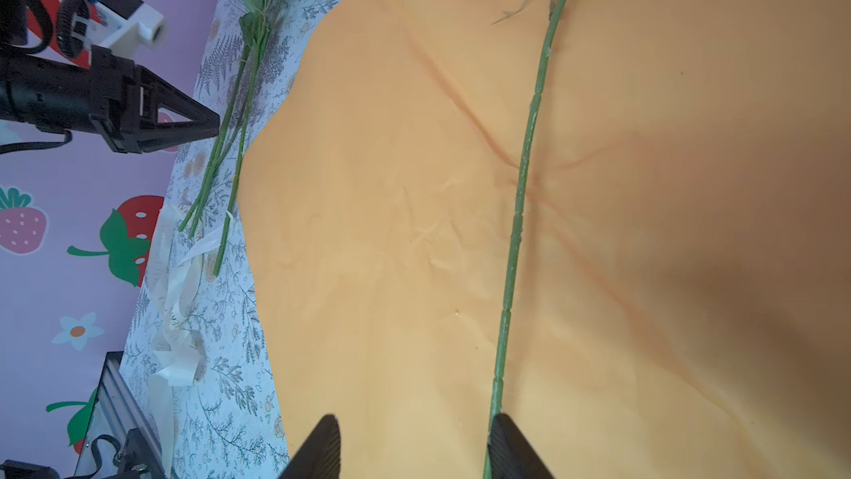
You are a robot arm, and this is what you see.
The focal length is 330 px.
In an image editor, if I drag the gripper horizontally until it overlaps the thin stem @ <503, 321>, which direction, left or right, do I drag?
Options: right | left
right
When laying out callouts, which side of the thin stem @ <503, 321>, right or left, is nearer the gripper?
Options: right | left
left
